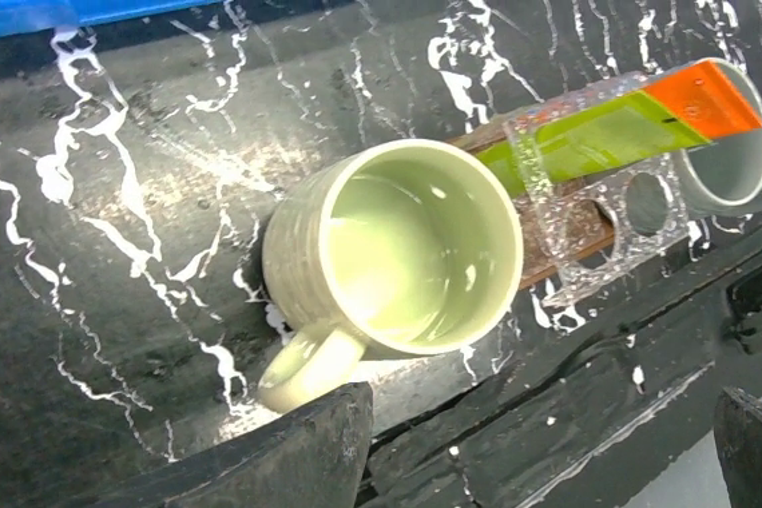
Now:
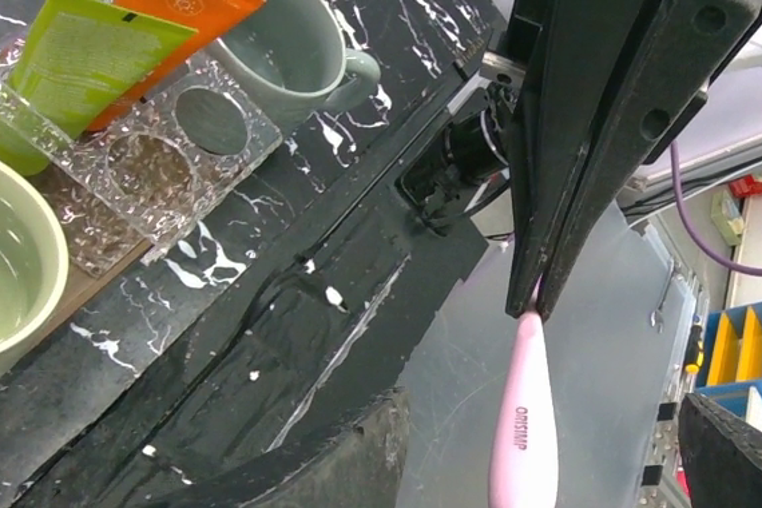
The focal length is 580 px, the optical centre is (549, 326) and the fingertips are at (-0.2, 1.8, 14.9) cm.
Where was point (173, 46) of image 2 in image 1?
[678, 147]
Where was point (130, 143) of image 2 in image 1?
[586, 206]
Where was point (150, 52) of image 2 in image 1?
[657, 147]
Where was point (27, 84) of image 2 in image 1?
[551, 144]
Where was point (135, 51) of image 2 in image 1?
[648, 143]
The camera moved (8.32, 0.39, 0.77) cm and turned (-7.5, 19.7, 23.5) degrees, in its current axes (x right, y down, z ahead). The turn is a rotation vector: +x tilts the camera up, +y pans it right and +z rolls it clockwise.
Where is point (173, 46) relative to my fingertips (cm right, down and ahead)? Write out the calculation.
Match in image 1: (678, 147)
Lens distortion: small
With the camera's turn undone = (678, 147) rotated by (7.5, -19.7, -23.5) degrees = (380, 62)
Parallax in x = 380 − 173 = 207 px
Pixels from centre = 380 − 549 = -169 px
Depth = (focal length × move right − pixels from centre × move ahead) / parallax = (580 × 8.32 − (-169) × 0.77) / 207 = (4825.6 − (-130.13)) / 207 = 4955.73 / 207 = 23.9 cm
Right of the camera ≈ -15.7 cm
Down from the camera ≈ -11.8 cm
Offset = (right, down, depth) − fingertips = (-15.7, -11.8, 23.9) − (-0.2, 1.8, 14.9) = (-15.5, -13.6, 9.0) cm
Is that point where the fingertips would close? no
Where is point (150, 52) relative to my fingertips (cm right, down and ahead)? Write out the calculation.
Match in image 1: (657, 147)
Lens distortion: small
With the camera's turn undone = (657, 147) rotated by (7.5, -19.7, -23.5) degrees = (358, 69)
Parallax in x = 358 − 150 = 208 px
Pixels from centre = 358 − 549 = -191 px
Depth = (focal length × move right − pixels from centre × move ahead) / parallax = (580 × 8.32 − (-191) × 0.77) / 208 = (4825.6 − (-147.07)) / 208 = 4972.67 / 208 = 23.9 cm
Right of the camera ≈ -16.7 cm
Down from the camera ≈ -11.5 cm
Offset = (right, down, depth) − fingertips = (-16.7, -11.5, 23.9) − (-0.2, 1.8, 14.9) = (-16.5, -13.3, 9.0) cm
Is that point where the fingertips would close? no
